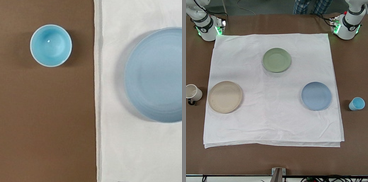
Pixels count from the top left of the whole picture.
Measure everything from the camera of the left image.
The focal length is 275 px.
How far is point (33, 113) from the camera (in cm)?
60.4
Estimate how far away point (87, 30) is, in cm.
57.2
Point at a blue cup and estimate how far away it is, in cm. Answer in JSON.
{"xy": [51, 46], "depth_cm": 57.6}
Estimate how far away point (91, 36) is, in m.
0.57
